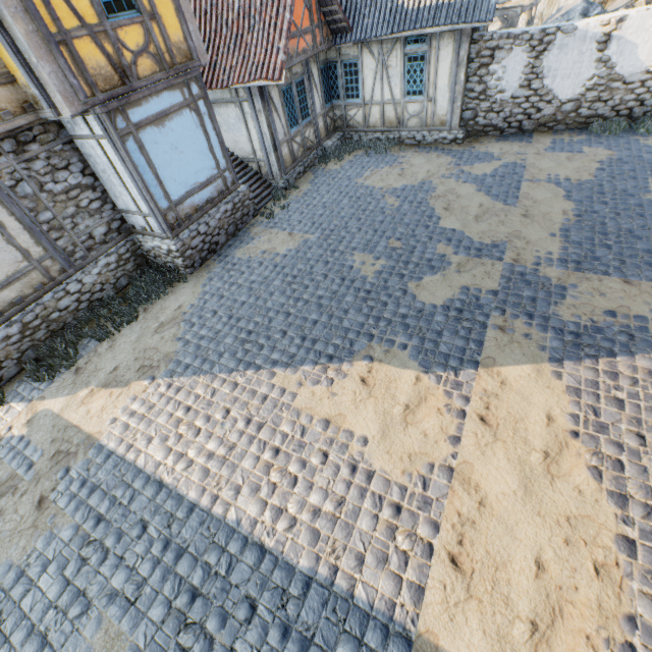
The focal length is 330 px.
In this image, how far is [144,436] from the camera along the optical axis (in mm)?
5816

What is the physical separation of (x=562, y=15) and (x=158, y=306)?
77.7 feet

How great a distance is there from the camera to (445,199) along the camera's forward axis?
973 cm

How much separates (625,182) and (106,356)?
1396 cm

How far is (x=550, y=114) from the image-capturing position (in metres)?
11.5

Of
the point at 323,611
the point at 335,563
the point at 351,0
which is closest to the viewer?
the point at 323,611

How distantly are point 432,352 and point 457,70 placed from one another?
1065cm

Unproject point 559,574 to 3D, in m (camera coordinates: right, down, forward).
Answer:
(2.68, 2.85, 3.74)

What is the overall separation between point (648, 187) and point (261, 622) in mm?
12553

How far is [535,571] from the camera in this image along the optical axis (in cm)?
379

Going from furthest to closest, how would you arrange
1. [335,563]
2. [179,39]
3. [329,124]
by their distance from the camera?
[329,124], [179,39], [335,563]

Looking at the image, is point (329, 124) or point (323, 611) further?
point (329, 124)

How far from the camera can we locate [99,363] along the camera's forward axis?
7.27m

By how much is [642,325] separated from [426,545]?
5.42 metres

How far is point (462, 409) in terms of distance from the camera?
5250mm

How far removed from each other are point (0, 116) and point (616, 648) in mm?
11675

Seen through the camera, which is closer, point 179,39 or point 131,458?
point 131,458

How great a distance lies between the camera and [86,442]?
19.4ft

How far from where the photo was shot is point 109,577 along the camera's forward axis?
4.42m

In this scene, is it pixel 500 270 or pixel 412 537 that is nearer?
pixel 412 537

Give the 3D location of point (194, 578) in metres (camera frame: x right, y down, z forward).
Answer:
(-1.72, 3.29, 4.26)

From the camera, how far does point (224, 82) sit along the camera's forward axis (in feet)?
31.6

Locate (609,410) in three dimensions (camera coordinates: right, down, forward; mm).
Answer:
(4253, 1260, 4887)
